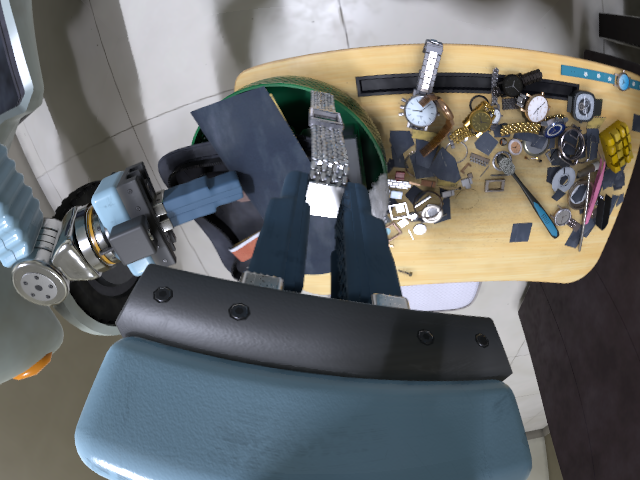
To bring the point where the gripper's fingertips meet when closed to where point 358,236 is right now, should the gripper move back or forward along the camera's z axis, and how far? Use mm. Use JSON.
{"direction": "back", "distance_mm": 43}

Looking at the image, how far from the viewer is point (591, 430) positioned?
1.134 feet

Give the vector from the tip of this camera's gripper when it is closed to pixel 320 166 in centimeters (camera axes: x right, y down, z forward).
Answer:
(-0.1, -1.5, -1.1)

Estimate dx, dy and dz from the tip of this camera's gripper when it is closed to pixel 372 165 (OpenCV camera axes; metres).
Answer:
(0.066, -0.075, 0.217)

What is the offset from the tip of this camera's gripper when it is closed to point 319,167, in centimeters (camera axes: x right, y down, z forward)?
(-0.2, -1.5, -1.1)

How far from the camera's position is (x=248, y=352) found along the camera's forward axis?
5.4cm

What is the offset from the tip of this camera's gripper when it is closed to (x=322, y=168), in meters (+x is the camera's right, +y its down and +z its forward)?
(0.000, -0.014, -0.010)

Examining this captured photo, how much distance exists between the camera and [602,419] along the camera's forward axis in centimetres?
32.3

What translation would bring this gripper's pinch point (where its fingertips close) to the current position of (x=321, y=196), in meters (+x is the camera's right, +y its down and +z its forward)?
(-0.001, -0.001, -0.005)

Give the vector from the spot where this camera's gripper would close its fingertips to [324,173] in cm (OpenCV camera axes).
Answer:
(0.1, -1.2, -1.0)

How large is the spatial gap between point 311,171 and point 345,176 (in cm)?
1.7

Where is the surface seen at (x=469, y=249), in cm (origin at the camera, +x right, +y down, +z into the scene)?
(23.5, 1.5, 43.0)

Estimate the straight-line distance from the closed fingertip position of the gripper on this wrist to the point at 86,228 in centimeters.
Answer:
21.9

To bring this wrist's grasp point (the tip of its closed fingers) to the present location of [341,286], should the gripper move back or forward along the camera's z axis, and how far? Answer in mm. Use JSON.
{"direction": "back", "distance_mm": 41}

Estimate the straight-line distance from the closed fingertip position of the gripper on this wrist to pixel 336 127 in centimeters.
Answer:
5.8

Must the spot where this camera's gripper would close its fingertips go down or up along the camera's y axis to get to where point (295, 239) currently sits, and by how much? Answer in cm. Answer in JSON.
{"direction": "down", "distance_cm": 2.0}

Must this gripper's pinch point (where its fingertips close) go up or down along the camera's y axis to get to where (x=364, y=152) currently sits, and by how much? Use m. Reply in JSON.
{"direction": "up", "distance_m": 0.089}

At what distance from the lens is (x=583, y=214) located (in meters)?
0.345
